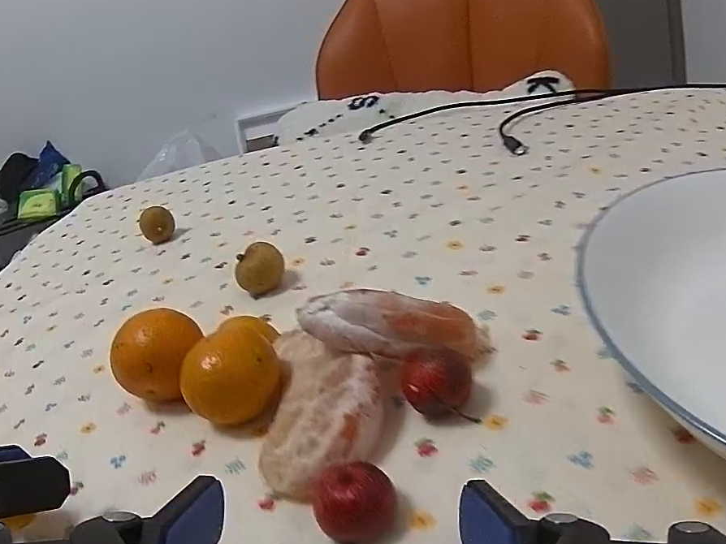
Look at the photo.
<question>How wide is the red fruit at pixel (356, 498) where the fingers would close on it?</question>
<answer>About 2.5 cm</answer>
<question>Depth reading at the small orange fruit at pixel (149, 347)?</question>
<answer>About 24.5 cm</answer>
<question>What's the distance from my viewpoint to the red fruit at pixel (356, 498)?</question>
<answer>About 17.5 cm</answer>
